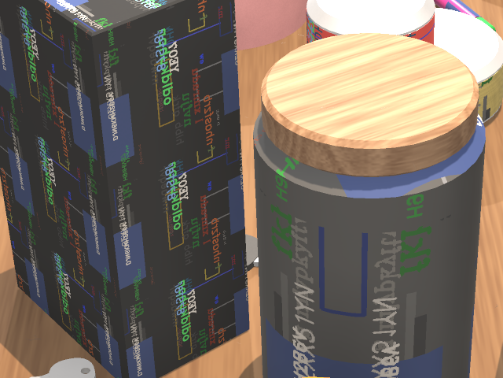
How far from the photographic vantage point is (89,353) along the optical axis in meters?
0.63

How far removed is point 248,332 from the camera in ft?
2.11

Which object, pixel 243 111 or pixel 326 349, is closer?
pixel 326 349

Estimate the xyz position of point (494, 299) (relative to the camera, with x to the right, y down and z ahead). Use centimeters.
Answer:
(10.8, 4.9, 65.7)

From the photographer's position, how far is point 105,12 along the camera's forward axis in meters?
0.53

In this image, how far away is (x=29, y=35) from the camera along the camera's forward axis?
559 millimetres

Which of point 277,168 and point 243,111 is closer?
point 277,168

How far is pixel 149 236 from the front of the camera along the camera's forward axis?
0.58 meters

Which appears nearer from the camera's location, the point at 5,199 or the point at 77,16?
the point at 77,16

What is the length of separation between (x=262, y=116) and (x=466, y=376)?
139mm

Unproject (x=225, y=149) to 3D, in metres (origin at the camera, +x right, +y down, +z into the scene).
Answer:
(-0.010, -0.016, 0.585)

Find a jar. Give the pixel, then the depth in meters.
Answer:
(368,209), 0.507 meters

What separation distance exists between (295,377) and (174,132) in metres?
0.10

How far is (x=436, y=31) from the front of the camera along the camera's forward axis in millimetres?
784

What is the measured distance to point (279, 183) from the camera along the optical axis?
520mm

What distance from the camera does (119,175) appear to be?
0.56 meters

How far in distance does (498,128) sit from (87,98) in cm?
29.7
